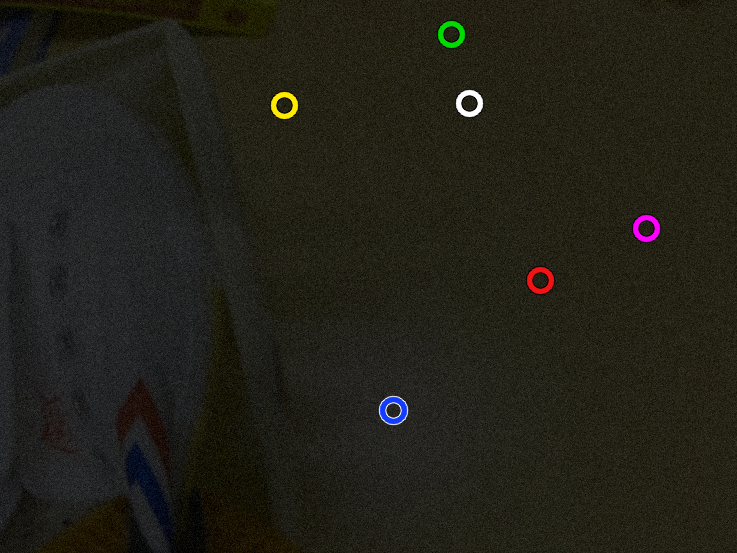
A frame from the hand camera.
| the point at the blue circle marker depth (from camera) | 29.5cm |
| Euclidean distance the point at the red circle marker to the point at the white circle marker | 15.3cm |
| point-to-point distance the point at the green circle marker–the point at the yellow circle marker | 16.7cm |
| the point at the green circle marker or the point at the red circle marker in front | The point at the red circle marker |
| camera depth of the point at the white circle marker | 37.6cm |
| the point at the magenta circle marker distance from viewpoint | 35.8cm |
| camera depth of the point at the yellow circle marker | 35.5cm |
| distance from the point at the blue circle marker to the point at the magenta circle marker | 23.5cm |
